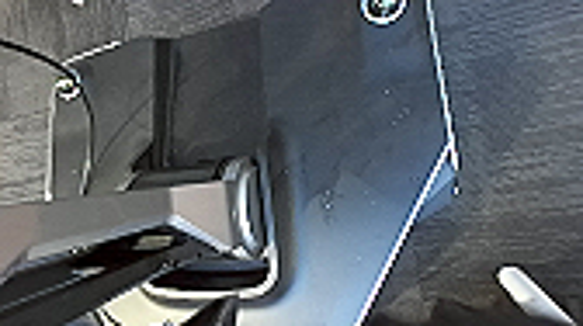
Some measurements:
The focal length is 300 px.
<question>Would the point at column 393, row 78 be more than 9 inches from the camera in this shot? Answer yes or no.</question>
<answer>Yes.</answer>
<question>What is the depth separation between the point at column 327, row 282 and the point at column 574, row 189, the farther of the two in inches?</question>
<answer>6.3</answer>
<question>Estimate how far from the lens the point at column 324, row 157 is. Use inches.</question>
<answer>15.7</answer>
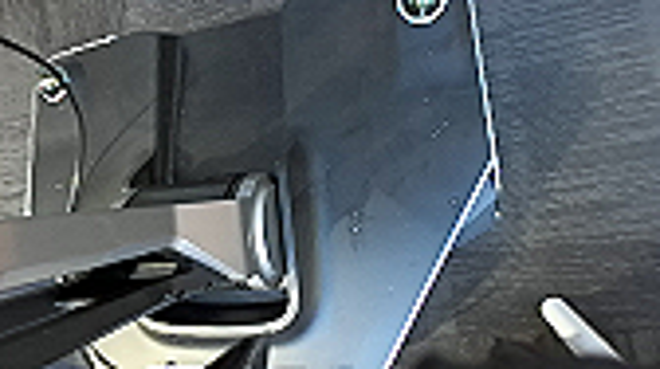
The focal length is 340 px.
<question>Would the point at column 371, row 135 be more than 7.8 inches from the camera in this shot? Answer yes or no.</question>
<answer>Yes.</answer>
<question>What is the depth separation between the point at column 406, row 96 and the point at column 166, row 107, the farther of the two in inches?</question>
<answer>3.8</answer>
<question>Estimate how far from the lens the point at column 76, row 88 is. Use inches.</question>
<answer>20.3</answer>
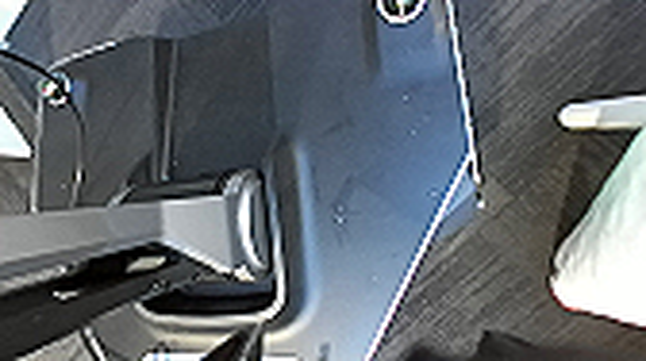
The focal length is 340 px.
<question>Would the point at column 59, row 182 be more than 30 inches from the camera in this shot? Answer yes or no.</question>
<answer>No.</answer>
<question>Estimate how far from the lens the point at column 382, row 178 is. Use inches.</question>
<answer>14.6</answer>
